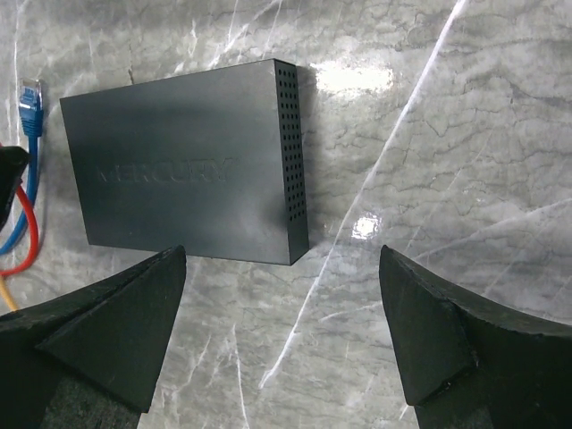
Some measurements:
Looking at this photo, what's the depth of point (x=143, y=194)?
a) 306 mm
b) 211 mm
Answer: b)
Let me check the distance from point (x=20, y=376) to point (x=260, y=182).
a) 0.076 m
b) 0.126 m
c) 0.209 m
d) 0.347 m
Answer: b)
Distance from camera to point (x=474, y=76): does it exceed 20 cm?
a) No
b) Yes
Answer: a)
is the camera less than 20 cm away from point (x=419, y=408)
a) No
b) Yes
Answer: b)
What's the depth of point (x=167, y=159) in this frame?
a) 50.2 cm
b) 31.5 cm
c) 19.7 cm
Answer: c)
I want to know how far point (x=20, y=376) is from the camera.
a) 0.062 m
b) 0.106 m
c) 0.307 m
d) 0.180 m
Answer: a)
